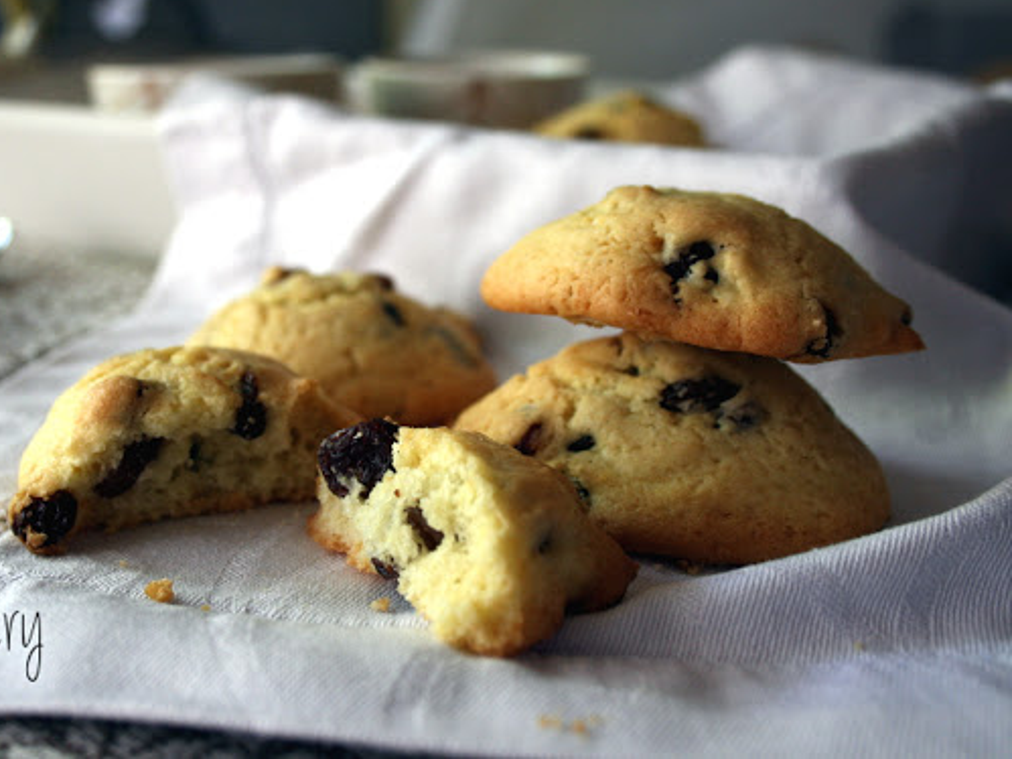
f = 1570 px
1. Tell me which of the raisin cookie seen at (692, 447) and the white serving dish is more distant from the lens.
The white serving dish
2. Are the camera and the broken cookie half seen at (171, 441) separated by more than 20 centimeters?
Yes
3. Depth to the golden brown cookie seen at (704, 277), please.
About 25.7 centimeters
